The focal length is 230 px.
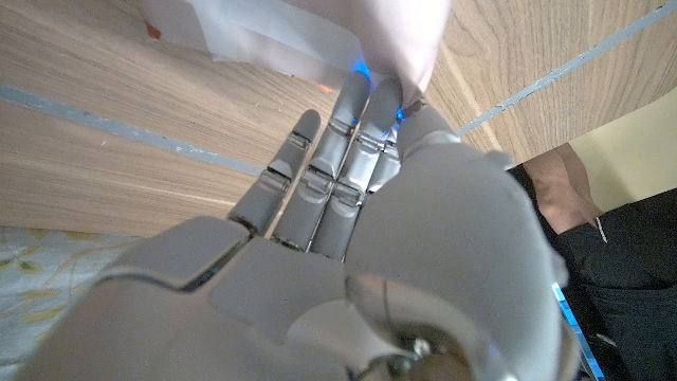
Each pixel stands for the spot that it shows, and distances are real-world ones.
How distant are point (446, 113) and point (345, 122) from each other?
0.221 metres

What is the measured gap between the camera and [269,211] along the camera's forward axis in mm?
99

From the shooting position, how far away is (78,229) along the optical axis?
1.146 ft

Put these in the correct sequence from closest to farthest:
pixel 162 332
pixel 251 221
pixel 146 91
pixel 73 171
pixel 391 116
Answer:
pixel 162 332 → pixel 251 221 → pixel 391 116 → pixel 146 91 → pixel 73 171

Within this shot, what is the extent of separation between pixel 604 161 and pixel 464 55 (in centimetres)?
134.0

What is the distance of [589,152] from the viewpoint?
1069 mm

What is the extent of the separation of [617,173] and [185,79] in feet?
5.180

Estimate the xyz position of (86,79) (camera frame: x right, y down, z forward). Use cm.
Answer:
(-19.5, -8.4, 17.9)

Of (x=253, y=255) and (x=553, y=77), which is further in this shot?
(x=553, y=77)

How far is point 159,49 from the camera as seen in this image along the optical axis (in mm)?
171

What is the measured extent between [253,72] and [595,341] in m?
1.572

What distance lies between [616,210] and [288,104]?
128.1 cm

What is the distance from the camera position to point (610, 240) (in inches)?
32.81

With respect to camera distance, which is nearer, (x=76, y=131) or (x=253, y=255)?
(x=253, y=255)

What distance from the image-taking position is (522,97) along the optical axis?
0.959 ft

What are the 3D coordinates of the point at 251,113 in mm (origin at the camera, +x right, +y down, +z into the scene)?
(-91, -79, 235)

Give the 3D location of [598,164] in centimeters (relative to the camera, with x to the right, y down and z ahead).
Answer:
(115.5, -14.4, 106.2)

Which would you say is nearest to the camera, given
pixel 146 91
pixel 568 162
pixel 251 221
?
pixel 251 221

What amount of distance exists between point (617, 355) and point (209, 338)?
61.11 inches

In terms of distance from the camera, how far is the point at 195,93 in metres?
0.205

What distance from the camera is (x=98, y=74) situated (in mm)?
178

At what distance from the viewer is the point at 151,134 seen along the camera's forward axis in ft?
0.766
